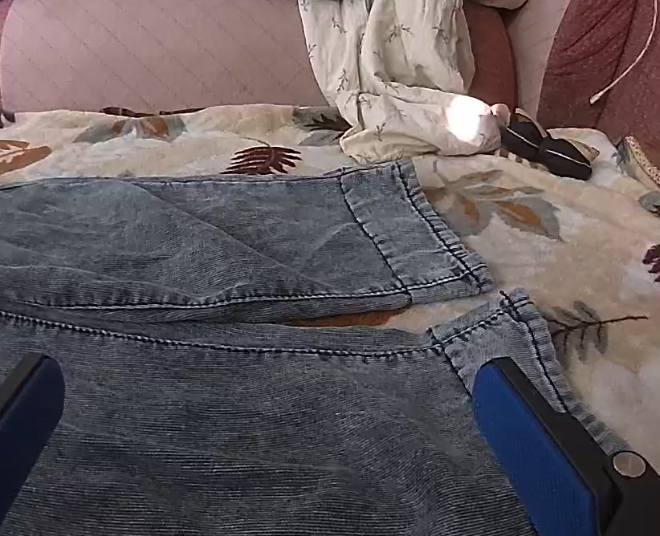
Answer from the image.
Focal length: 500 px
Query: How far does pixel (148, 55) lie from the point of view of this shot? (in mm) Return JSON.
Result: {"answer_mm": 542}
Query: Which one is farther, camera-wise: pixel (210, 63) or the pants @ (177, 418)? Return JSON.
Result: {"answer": "pixel (210, 63)"}
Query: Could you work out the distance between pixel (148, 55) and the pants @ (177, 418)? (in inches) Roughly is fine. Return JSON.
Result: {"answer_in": 19}
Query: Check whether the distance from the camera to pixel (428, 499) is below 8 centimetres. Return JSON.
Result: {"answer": false}
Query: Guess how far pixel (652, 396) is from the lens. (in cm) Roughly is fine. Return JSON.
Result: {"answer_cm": 24}
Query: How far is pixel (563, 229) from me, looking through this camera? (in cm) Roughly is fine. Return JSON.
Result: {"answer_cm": 40}
